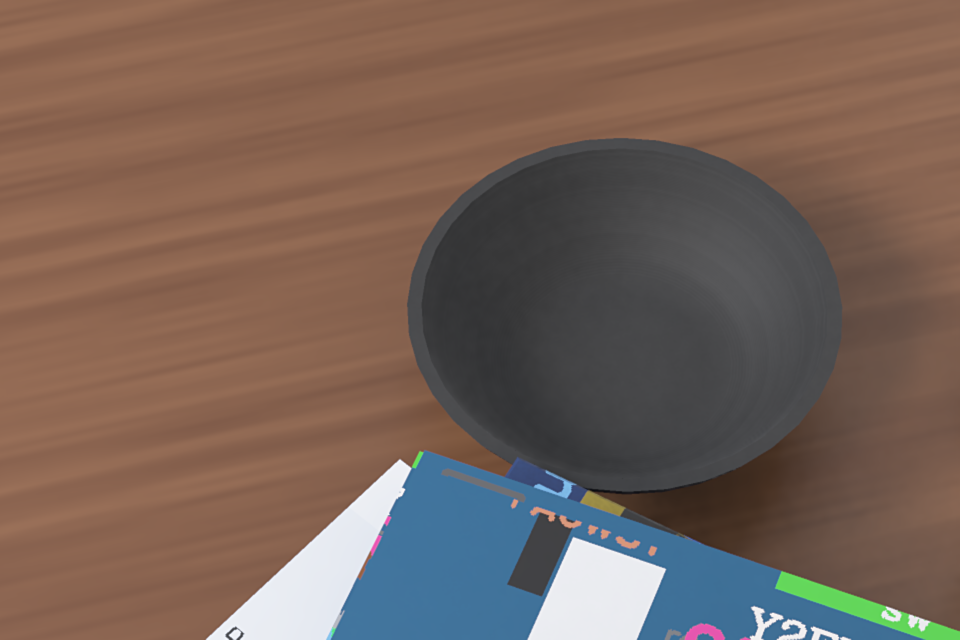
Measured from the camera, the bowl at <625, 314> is 20.5 inches away.
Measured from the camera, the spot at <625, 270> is 20.8 inches away.
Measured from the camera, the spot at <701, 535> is 19.4 inches away.
